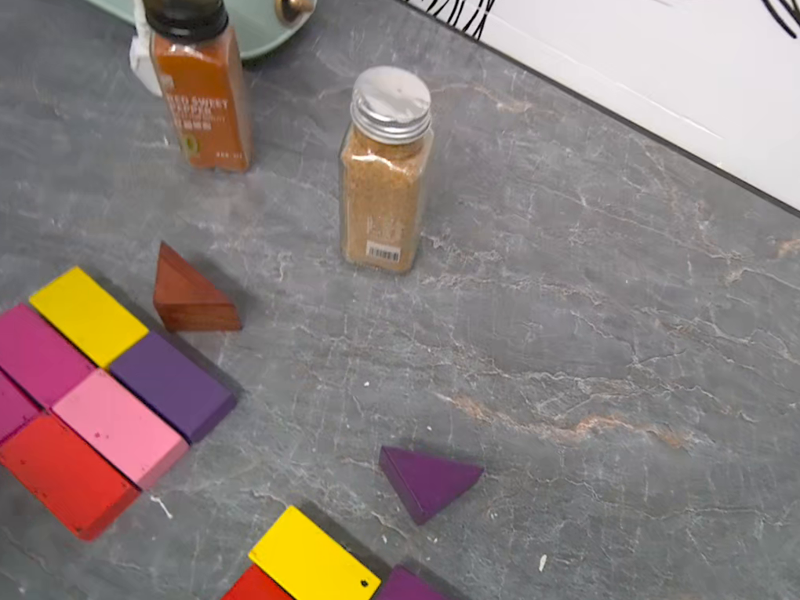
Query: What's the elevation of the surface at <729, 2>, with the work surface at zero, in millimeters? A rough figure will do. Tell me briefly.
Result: It's 98 mm up.
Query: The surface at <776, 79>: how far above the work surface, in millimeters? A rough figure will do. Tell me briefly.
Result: It's 67 mm up.
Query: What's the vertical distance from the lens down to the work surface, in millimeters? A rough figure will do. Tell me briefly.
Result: The camera is at 302 mm.
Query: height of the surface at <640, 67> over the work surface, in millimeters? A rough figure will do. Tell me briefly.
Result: Its height is 26 mm.
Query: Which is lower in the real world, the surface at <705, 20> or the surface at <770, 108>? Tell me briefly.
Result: The surface at <770, 108> is lower.
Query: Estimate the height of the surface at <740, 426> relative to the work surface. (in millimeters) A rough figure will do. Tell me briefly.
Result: Its height is 0 mm.
